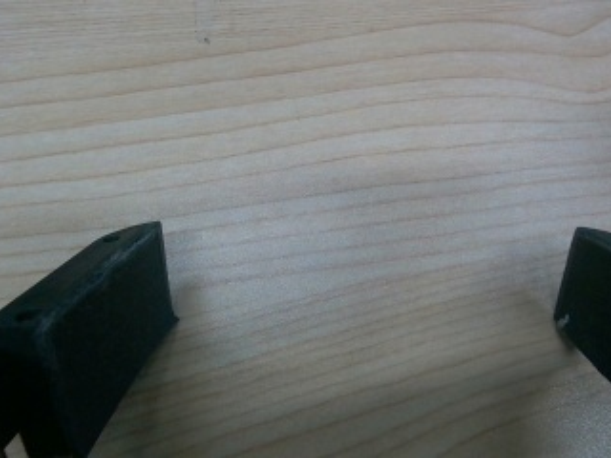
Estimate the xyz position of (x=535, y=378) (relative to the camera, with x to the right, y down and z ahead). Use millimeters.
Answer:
(57, 37, 99)

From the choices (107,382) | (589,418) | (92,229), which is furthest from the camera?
(92,229)

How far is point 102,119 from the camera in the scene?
0.133m

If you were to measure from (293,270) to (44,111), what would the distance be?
0.311 ft

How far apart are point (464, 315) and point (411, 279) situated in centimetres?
1.6

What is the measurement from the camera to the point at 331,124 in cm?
13.0

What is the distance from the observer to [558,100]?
0.130m

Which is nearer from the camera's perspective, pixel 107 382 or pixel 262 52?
pixel 107 382

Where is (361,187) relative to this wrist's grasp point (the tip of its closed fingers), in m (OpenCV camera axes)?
(0.002, -0.020, 0.009)

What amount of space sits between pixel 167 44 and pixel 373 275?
4.12 inches

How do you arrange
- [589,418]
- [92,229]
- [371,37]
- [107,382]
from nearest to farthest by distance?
[107,382], [589,418], [92,229], [371,37]

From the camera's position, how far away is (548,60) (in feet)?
0.439

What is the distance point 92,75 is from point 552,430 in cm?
16.7

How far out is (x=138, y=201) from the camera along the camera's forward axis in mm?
122

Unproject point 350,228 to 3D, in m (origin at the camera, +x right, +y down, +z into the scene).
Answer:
(0.013, 0.000, 0.117)

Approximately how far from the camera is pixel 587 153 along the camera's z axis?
0.123 meters

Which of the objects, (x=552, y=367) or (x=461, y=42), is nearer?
(x=552, y=367)

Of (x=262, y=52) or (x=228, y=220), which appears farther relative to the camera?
(x=262, y=52)

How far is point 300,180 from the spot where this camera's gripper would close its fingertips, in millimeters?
29

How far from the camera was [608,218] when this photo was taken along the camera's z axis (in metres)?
0.115

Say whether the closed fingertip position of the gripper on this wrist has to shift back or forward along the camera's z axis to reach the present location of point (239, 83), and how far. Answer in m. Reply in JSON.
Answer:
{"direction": "forward", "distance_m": 0.025}

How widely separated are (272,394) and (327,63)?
0.342 feet

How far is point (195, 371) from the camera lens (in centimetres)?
10.3

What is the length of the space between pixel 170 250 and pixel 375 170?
0.207 feet

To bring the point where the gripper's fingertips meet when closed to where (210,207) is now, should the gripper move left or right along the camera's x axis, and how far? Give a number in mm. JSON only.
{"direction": "left", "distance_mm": 42}

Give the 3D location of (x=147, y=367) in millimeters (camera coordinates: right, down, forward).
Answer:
(-38, 34, 102)

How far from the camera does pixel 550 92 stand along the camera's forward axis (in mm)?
131
